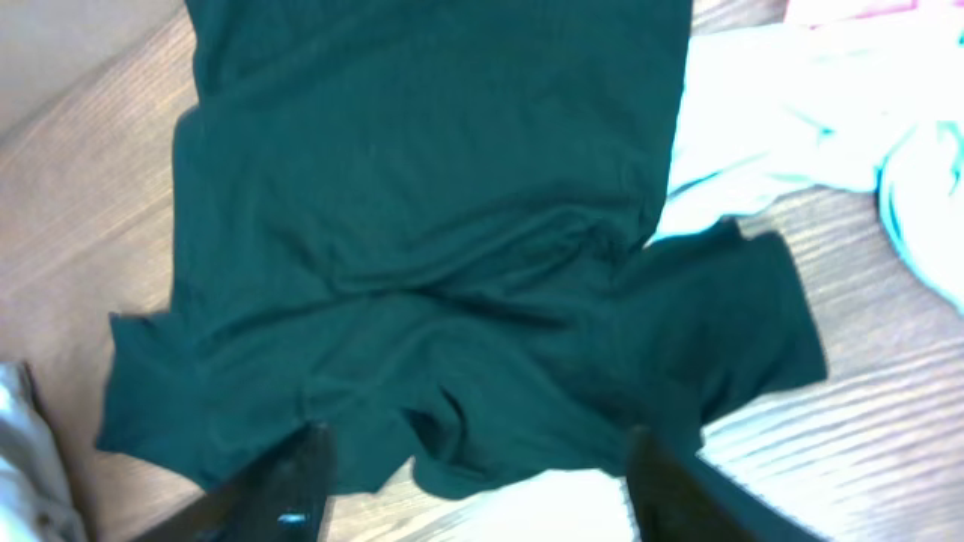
Q: Could you estimate how far the light blue cloth at [824, 106] is from the fingertips of the gripper? Measure in mm.
A: Roughly 337 mm
Q: Give the along-axis distance from the fingertip plane to the black fabric at [427, 301]. Measure in mm.
A: Roughly 297 mm
Q: sideways offset the black fabric at [427, 301] vs gripper
Measure in mm.
A: Left 45 mm
